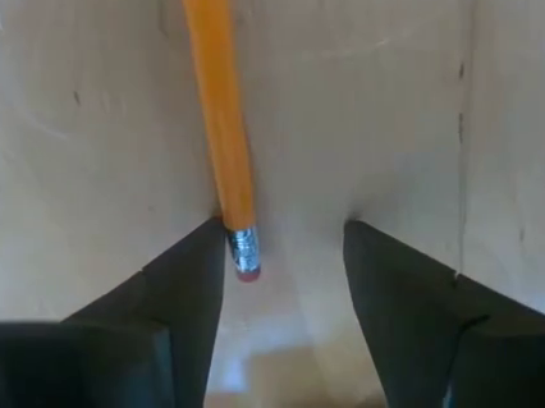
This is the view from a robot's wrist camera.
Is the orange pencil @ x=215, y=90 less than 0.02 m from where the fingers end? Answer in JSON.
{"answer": false}

